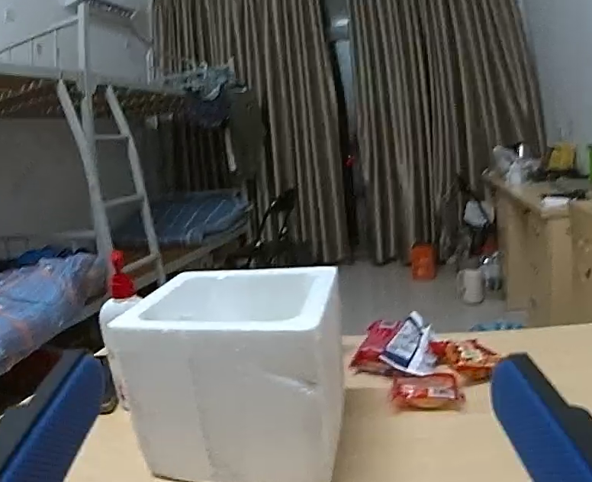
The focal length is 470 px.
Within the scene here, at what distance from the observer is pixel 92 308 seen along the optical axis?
193.9 cm

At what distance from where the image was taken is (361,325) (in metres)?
2.647

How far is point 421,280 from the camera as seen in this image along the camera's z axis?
10.940 ft

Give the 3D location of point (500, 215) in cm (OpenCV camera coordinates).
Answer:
(126.7, -14.7, 270.3)

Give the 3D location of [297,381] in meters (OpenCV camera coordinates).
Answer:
(0.001, 0.106, 0.343)

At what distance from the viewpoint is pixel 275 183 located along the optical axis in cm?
397.3

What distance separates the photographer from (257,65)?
3.798 m

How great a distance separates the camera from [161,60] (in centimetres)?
400.8

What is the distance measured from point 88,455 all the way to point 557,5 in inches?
127.08

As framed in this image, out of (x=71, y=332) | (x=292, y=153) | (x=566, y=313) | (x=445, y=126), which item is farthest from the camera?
(x=292, y=153)

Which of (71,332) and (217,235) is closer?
(71,332)

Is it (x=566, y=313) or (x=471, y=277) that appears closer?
(x=566, y=313)

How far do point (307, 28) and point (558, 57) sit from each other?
204.3 centimetres

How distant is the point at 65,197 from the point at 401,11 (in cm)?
295.8

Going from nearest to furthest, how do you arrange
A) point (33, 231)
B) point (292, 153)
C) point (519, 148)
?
point (33, 231), point (519, 148), point (292, 153)

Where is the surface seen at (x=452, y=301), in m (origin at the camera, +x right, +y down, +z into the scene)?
(0.979, 0.385, 2.821)

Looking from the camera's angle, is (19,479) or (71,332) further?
(71,332)

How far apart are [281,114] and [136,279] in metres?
2.132

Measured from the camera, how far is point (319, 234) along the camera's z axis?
13.012 ft

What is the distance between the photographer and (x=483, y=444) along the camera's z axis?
395 mm

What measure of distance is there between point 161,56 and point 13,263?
2675mm

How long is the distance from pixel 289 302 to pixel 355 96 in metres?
3.455

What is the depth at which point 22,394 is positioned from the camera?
5.372 ft
